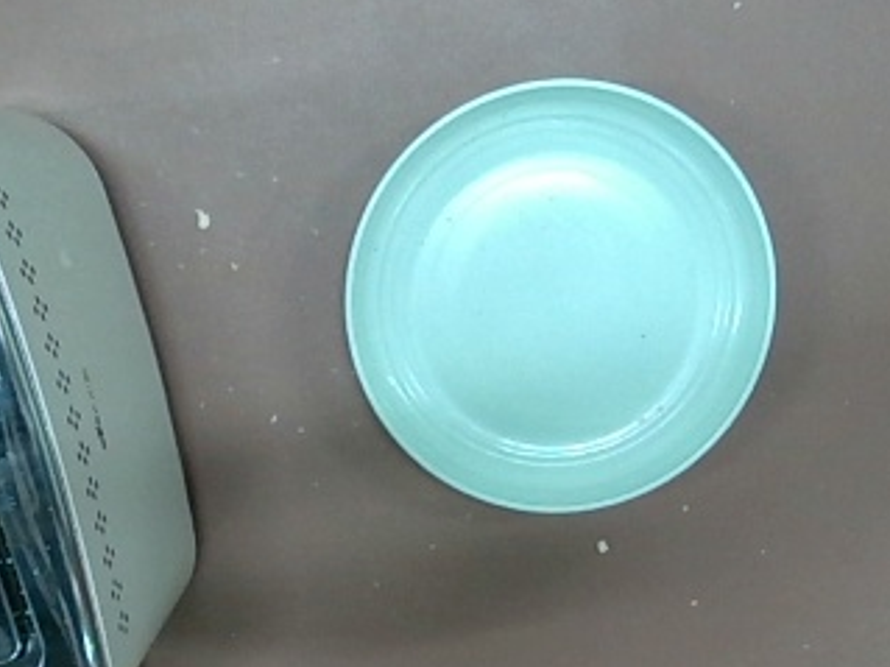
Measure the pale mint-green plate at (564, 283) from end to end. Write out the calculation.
Physical size ~ 19.9 cm
Edge pixels: (560, 82), (560, 512)
Apparent size = 512 - 82 = 430 px
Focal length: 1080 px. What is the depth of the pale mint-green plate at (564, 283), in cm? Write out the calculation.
Depth = focal length * physical size / apparent size = 1080 * 19.9 / 430 = 50.0 cm
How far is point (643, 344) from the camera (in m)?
0.52
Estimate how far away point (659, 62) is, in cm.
49.6
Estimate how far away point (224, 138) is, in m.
0.50
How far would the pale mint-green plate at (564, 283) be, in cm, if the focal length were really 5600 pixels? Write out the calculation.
Depth = focal length * physical size / apparent size = 5600 * 19.9 / 430 = 259.2 cm
